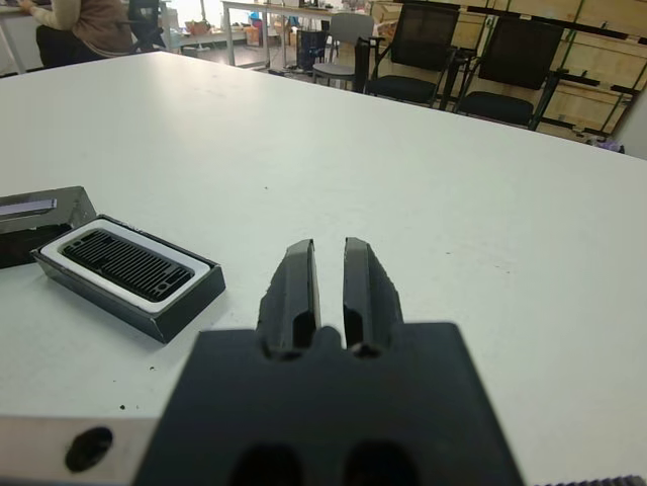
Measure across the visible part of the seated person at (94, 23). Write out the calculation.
Actual span ≈ 54.1 cm
Edges: (35, 34), (127, 18)
Apparent span = sqrt((127 - 35)^2 + (34 - 18)^2) = 93 px
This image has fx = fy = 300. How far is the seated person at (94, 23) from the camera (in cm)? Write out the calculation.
Depth = focal length * actual span / apparent span = 300 * 54.1 / 93 = 174.5 cm
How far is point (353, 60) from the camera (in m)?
2.595
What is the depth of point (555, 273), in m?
0.235
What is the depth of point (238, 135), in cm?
40.0
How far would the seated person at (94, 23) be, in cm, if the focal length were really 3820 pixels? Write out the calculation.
Depth = focal length * actual span / apparent span = 3820 * 54.1 / 93 = 2222.2 cm
